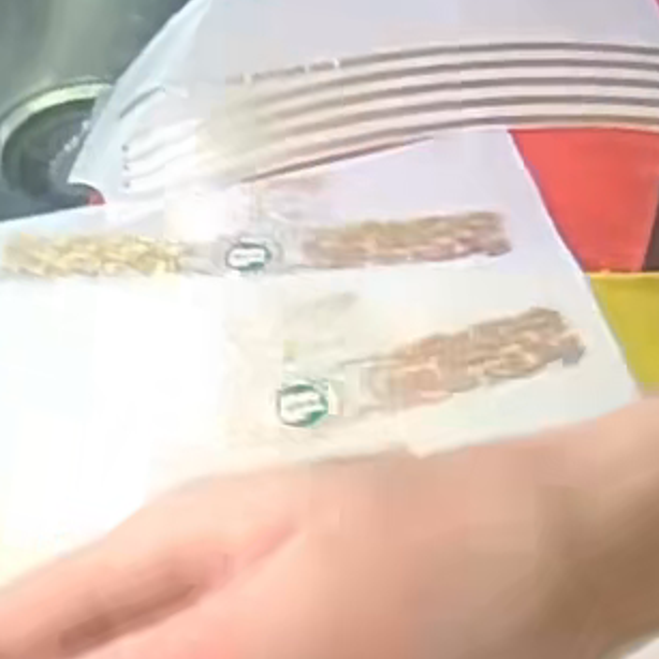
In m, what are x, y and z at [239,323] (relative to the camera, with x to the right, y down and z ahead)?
(-0.032, -0.002, 0.450)

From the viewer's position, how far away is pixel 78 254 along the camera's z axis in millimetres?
484

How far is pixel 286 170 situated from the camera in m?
0.509

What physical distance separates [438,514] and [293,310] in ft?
0.780

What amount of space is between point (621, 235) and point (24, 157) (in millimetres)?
340

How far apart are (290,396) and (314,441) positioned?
0.76 inches

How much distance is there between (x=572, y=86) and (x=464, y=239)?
0.323ft

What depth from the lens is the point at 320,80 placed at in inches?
21.31

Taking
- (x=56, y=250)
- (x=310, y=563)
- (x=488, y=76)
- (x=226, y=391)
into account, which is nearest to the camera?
(x=310, y=563)

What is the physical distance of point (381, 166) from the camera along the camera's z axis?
1.666ft

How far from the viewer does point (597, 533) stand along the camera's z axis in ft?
0.741

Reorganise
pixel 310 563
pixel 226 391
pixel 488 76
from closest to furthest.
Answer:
pixel 310 563 < pixel 226 391 < pixel 488 76

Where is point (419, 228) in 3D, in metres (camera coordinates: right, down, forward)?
(0.034, -0.038, 0.482)

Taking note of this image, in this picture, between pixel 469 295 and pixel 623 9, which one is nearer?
pixel 469 295

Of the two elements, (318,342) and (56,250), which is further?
(56,250)

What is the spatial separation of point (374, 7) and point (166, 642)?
1.433 feet

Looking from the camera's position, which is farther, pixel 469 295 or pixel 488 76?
pixel 488 76

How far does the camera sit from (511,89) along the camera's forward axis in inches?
20.85

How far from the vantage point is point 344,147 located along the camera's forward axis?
517mm

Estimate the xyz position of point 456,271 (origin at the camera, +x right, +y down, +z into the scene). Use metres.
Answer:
(0.046, -0.021, 0.465)

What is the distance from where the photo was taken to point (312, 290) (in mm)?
460

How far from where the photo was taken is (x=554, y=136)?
1.664 ft

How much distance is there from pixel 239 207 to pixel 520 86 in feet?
0.429
